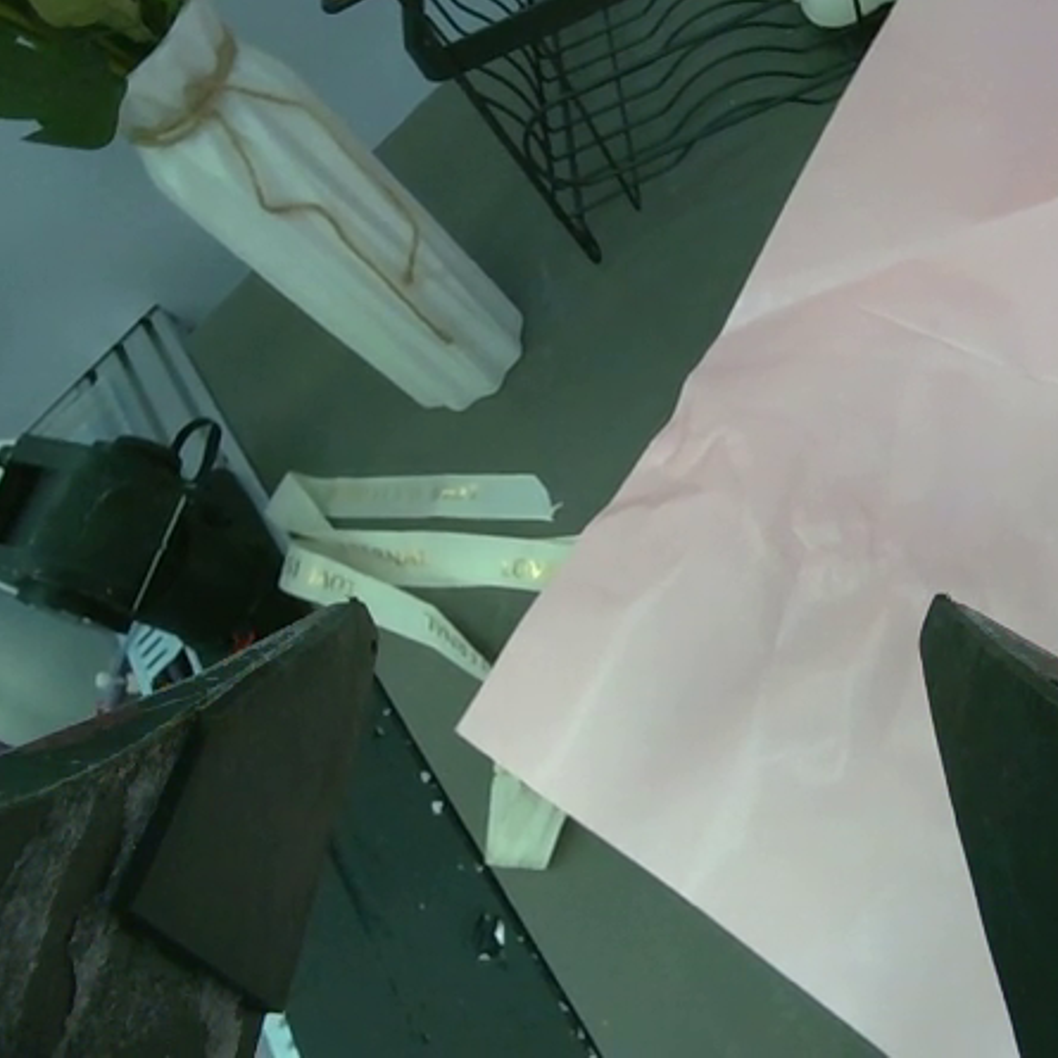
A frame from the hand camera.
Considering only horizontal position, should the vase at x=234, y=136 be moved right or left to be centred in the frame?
right

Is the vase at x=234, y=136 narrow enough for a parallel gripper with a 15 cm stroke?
Yes.

